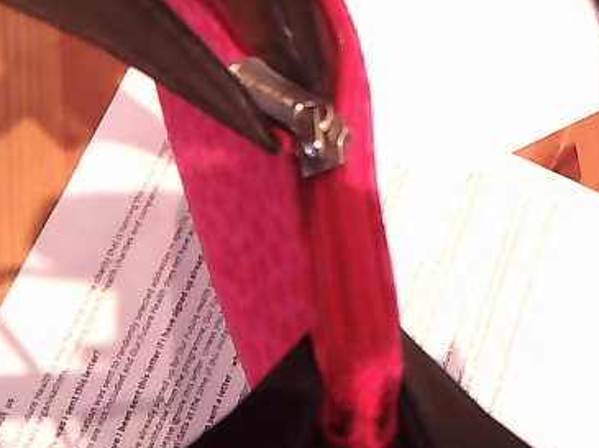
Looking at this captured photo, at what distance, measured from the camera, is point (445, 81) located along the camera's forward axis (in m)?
0.345

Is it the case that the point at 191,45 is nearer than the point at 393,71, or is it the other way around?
the point at 191,45

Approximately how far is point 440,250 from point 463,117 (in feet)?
0.213

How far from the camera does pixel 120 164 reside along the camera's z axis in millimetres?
314

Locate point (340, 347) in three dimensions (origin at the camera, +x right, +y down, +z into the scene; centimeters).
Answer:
(0.6, 1.7, 10.5)

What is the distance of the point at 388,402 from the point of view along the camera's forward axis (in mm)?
103

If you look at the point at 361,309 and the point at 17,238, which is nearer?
the point at 361,309

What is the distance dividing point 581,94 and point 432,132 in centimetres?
8.1

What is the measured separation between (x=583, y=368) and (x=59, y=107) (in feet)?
0.831

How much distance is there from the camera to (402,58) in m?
0.343

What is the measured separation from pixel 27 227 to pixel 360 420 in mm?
236

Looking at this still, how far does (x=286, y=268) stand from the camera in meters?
0.149

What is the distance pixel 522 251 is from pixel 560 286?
0.076ft

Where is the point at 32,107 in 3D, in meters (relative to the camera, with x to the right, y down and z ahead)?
(-0.110, -0.048, 0.314)

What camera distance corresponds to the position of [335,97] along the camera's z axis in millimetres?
126

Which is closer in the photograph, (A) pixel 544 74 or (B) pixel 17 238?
(B) pixel 17 238

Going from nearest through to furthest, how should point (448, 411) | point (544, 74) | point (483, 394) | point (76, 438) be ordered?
point (448, 411), point (76, 438), point (483, 394), point (544, 74)

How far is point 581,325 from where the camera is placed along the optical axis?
0.332 metres

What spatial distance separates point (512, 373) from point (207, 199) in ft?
0.662

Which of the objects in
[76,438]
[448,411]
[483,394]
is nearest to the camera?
[448,411]

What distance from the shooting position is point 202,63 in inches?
4.56

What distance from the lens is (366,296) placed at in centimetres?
10.7

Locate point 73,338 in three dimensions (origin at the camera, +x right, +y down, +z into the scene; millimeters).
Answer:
(-88, 45, 300)
